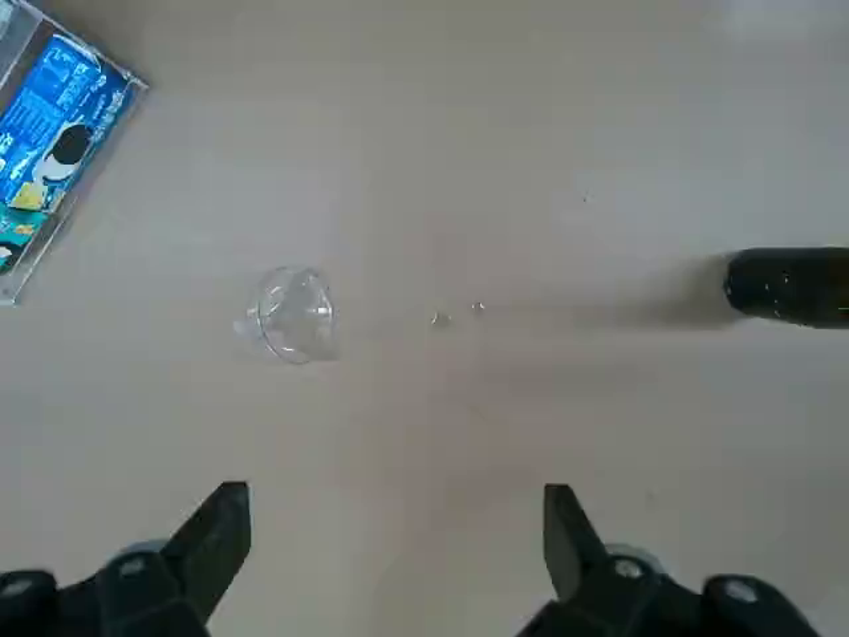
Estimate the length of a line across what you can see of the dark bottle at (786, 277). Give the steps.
True size ≈ 8.2 cm
Edges: (786, 248), (786, 320)
Apparent size = 320 − 248 = 72 px
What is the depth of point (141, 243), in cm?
61.2
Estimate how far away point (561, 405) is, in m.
0.658
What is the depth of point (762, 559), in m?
0.696
